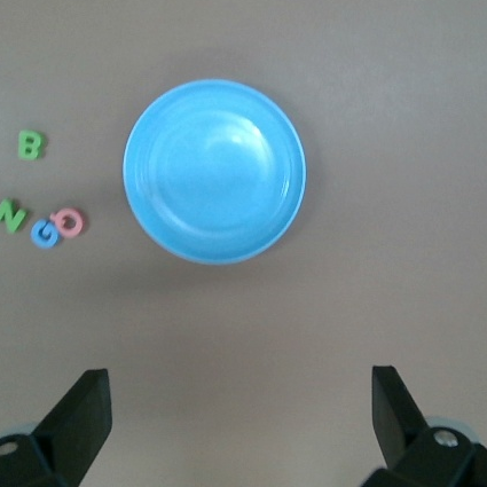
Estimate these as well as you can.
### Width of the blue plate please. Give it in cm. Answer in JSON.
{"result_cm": 20}

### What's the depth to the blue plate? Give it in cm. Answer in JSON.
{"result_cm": 50}

